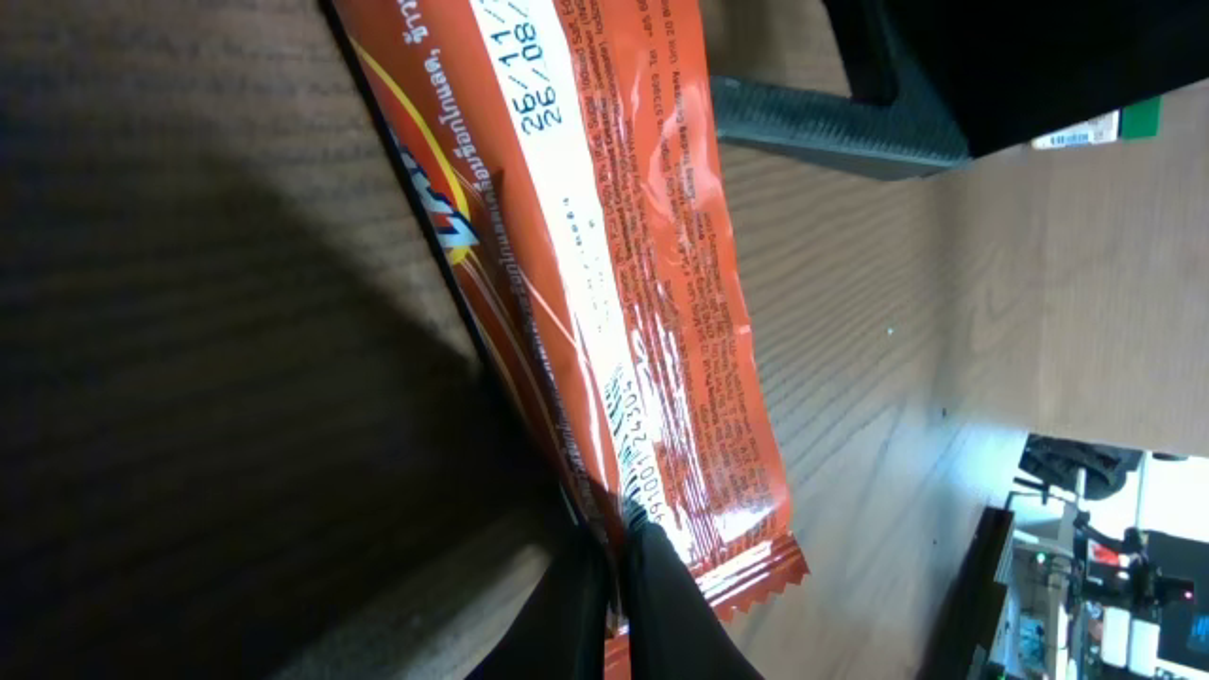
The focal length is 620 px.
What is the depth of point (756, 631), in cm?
17.7
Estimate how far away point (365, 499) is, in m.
0.080
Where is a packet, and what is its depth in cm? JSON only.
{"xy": [543, 93], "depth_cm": 7.2}
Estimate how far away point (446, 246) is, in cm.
8.1
